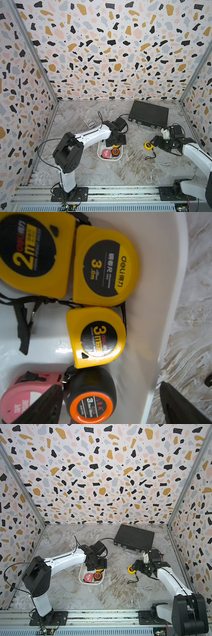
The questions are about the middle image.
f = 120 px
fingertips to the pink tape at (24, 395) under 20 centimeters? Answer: Yes
